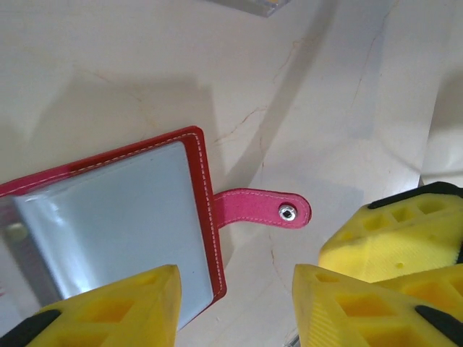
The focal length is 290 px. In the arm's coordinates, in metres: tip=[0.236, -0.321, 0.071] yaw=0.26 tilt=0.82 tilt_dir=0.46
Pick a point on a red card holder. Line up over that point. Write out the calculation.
Red card holder: at (283, 210)
Going straight down, the gripper lands at: (159, 232)
Gap right in the image ≈ 0.060 m
Gap up in the image ≈ -0.003 m
Image right, in the arm's axes = (cos(yaw), sin(yaw)) = (cos(0.26), sin(0.26)) = (0.966, 0.257)
Image up, in the arm's axes = (-sin(yaw), cos(yaw)) = (-0.257, 0.966)
Move = gap right * image right + gap up * image up = 0.060 * (0.966, 0.257) + (-0.003) * (-0.257, 0.966) = (0.059, 0.013) m
New position = tip + move = (0.236, -0.321) + (0.059, 0.013) = (0.295, -0.308) m
Length of the move = sqrt(0.059^2 + 0.013^2) = 0.060 m
Lined up before the move (within 0.02 m)? 0.060 >= 0.02, so no
